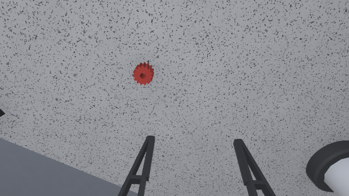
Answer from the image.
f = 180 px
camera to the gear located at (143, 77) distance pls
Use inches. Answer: 8.1 in
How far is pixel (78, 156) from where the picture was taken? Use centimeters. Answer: 26.4 cm
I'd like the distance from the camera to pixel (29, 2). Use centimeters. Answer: 18.3 cm
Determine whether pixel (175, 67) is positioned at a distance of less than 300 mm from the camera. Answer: Yes
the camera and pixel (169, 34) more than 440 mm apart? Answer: No
